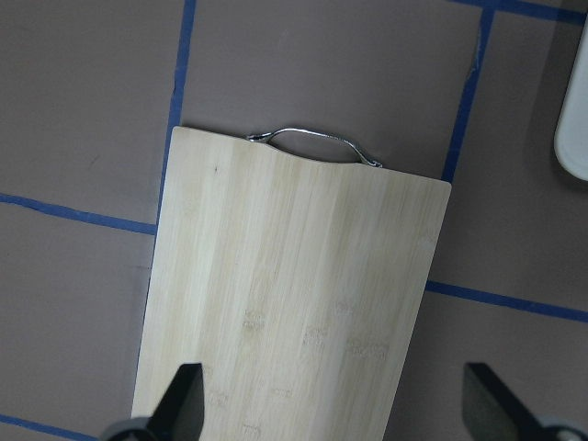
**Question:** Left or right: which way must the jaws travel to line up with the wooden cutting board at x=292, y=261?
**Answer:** Left!

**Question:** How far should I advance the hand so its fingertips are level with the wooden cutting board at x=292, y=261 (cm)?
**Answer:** Something like 21.6 centimetres.

